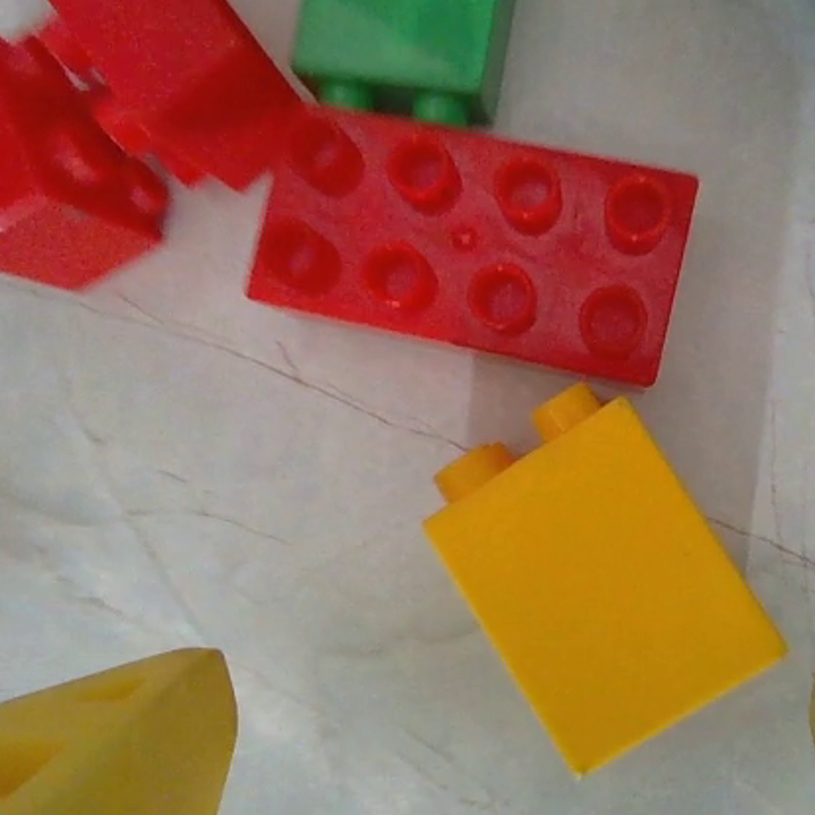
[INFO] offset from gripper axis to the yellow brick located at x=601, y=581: Right 1.0 cm, then up 0.9 cm.
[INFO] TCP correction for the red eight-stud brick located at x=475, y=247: Left 0.7 cm, then up 4.2 cm.
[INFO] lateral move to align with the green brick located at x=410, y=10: Left 1.7 cm.
